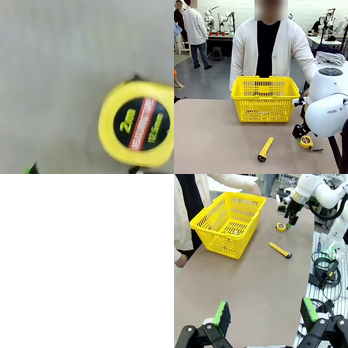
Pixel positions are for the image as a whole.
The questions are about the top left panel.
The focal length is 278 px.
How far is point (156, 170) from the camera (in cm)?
21.5
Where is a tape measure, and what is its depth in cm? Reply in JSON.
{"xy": [143, 123], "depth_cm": 18.7}
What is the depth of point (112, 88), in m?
0.20
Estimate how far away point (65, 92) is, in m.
0.20
